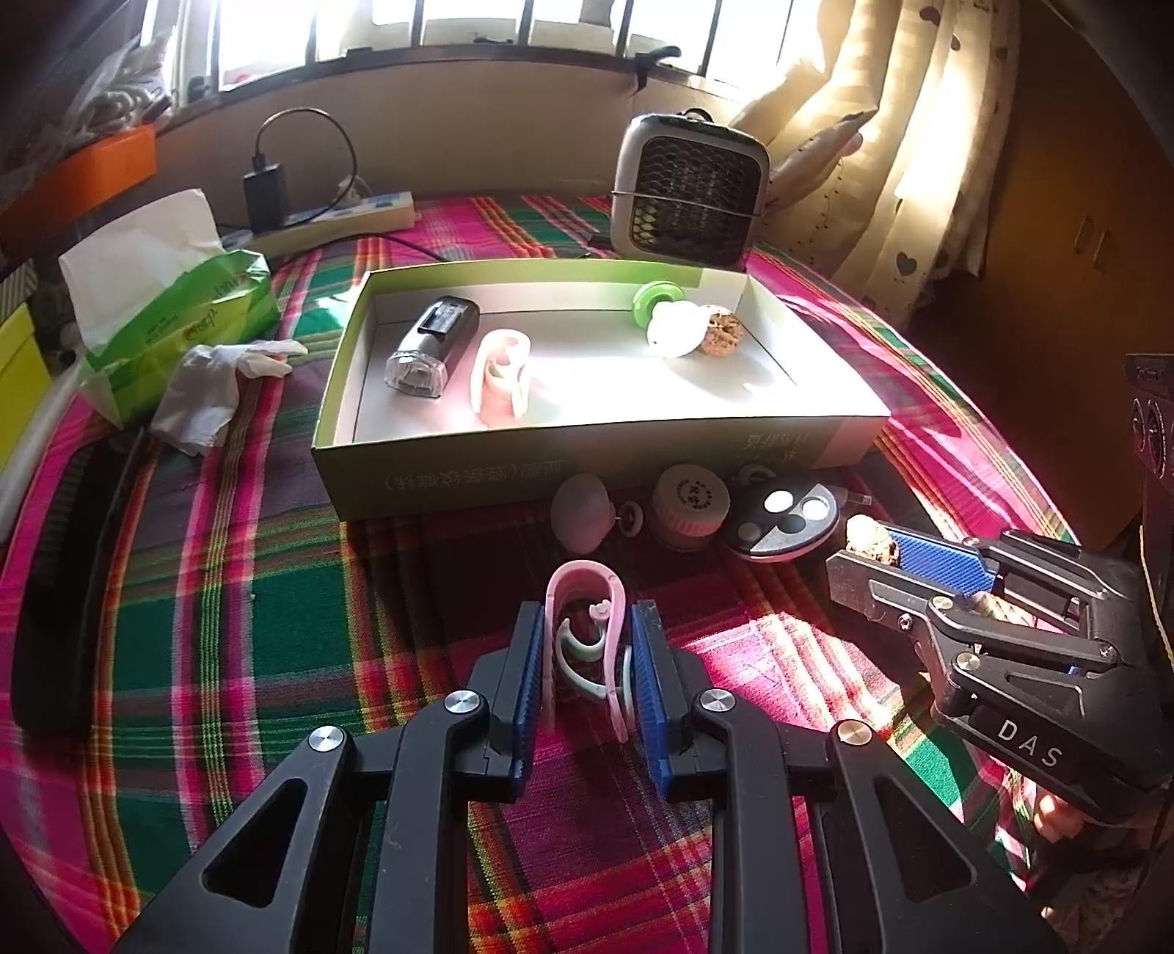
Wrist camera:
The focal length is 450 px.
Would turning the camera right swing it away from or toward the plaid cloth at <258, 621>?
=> away from
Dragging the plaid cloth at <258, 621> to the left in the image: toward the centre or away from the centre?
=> away from the centre
